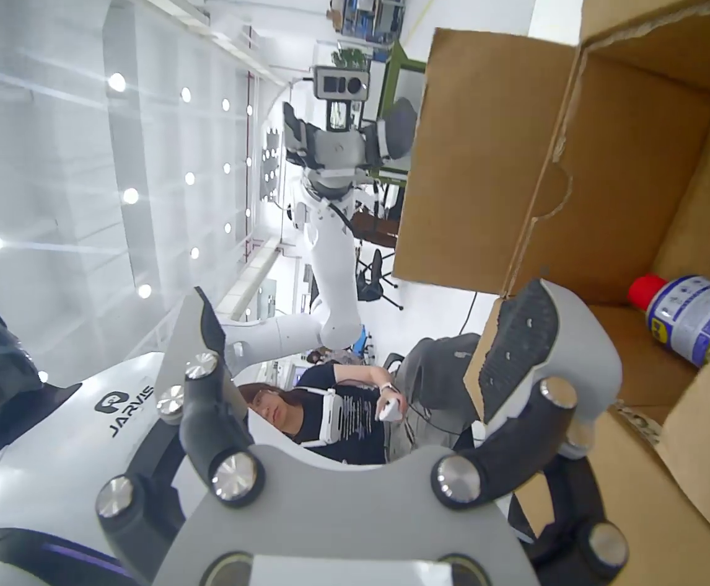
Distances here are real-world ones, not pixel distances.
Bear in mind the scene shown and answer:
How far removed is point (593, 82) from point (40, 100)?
519.1 cm

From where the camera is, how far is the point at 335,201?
0.399 metres

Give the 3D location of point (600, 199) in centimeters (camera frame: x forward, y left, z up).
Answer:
(26.3, -23.4, 8.8)

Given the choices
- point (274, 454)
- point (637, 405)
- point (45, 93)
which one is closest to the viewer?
point (274, 454)

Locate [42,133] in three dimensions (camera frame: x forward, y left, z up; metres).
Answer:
(3.124, 3.703, 1.868)

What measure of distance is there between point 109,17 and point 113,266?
3451 millimetres

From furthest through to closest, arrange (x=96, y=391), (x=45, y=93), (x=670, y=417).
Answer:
1. (x=45, y=93)
2. (x=96, y=391)
3. (x=670, y=417)

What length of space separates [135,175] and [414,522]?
572.6 cm

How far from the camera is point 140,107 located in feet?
13.647

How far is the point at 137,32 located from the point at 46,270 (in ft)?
11.854

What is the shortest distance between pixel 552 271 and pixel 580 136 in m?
0.130

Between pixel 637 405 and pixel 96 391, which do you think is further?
pixel 96 391

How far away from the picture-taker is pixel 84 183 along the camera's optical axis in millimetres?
3704

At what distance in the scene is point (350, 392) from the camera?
1090 millimetres

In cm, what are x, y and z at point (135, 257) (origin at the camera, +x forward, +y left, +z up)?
(458.3, 348.3, 55.7)

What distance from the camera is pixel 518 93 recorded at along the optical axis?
0.243m

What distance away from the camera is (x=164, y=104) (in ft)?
14.769

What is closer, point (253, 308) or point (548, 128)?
point (548, 128)

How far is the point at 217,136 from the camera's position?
5712 mm

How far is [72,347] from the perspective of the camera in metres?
3.845

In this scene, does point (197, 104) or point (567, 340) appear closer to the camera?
point (567, 340)

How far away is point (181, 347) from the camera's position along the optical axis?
93 millimetres

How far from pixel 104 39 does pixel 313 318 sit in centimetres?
555.6
